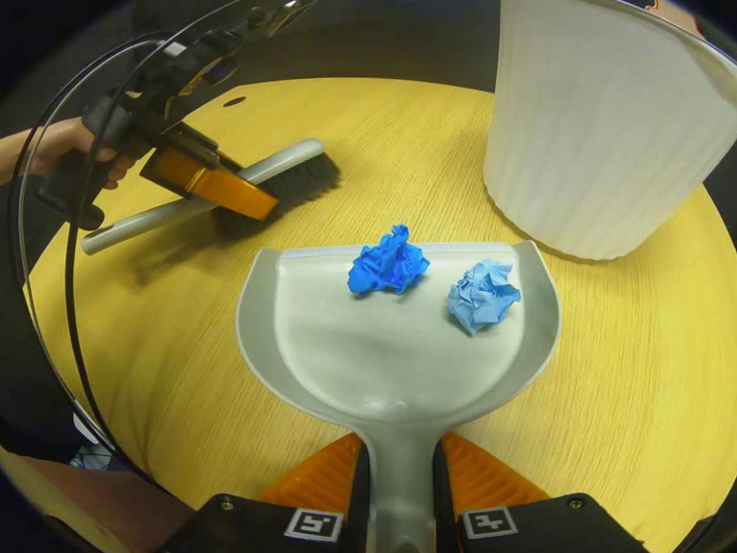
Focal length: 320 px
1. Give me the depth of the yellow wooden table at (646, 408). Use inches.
The depth is 5.3in.
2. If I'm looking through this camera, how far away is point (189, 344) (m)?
Somewhere near 0.220m.
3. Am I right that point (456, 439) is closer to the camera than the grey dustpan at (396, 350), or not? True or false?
true
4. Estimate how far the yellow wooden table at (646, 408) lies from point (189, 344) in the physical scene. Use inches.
The distance is about 14.3in.
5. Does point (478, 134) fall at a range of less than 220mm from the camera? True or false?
false
